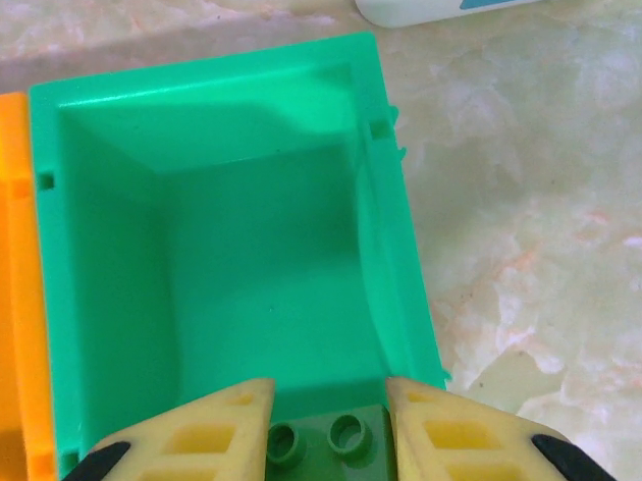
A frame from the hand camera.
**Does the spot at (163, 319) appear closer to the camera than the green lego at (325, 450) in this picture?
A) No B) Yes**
A

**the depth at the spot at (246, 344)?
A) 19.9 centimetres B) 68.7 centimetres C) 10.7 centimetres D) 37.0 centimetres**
A

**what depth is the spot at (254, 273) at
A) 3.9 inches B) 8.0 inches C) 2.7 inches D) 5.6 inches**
B

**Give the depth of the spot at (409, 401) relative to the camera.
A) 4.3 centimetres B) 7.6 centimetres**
B

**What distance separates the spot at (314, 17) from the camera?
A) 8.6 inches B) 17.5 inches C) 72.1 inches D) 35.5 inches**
A

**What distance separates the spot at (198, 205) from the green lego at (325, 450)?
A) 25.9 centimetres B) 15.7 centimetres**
B

